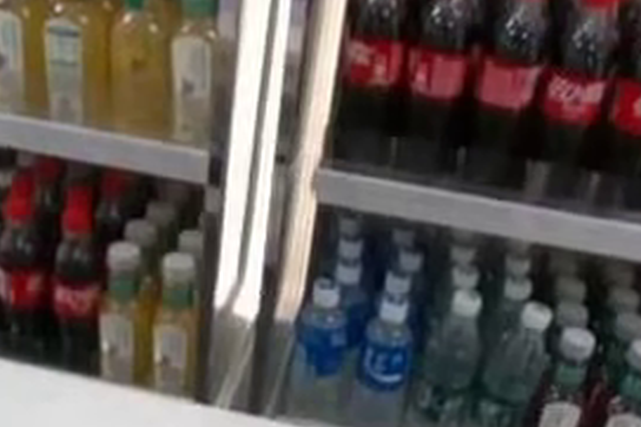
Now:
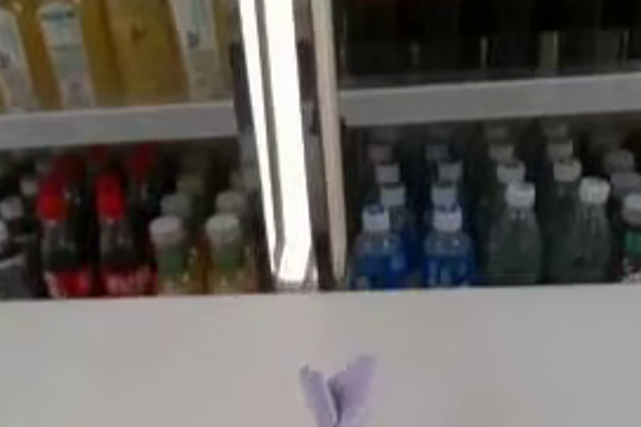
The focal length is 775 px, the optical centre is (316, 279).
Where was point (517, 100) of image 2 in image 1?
[485, 216]
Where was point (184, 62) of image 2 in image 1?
[175, 105]
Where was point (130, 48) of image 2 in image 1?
[127, 77]
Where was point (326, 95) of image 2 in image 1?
[298, 171]
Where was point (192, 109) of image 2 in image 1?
[171, 151]
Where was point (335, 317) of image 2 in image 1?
out of view
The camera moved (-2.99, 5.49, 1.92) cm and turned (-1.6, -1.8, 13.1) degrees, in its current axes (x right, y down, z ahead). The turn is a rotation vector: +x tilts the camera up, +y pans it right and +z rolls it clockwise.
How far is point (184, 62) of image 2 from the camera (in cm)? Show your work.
Match in image 1: (175, 105)
Lens distortion: small
Corrected for the turn = (175, 105) rotated by (1.6, 1.8, -13.1) degrees = (161, 117)
Parallax in y = 117 - 62 = 55 px
Pixels from centre = 117 - 279 = -162 px
Depth = (focal length * move down - pixels from centre * move ahead) / parallax = (775 * 5.49 - (-162) * 1.92) / 55 = (4254.75 - (-311.04)) / 55 = 4565.79 / 55 = 83.0 cm
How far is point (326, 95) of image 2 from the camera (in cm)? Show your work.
Match in image 1: (298, 171)
Lens distortion: small
Corrected for the turn = (298, 171) rotated by (1.6, 1.8, -13.1) degrees = (296, 153)
Parallax in y = 153 - 95 = 58 px
Pixels from centre = 153 - 279 = -126 px
Depth = (focal length * move down - pixels from centre * move ahead) / parallax = (775 * 5.49 - (-126) * 1.92) / 58 = (4254.75 - (-241.92)) / 58 = 4496.67 / 58 = 77.5 cm
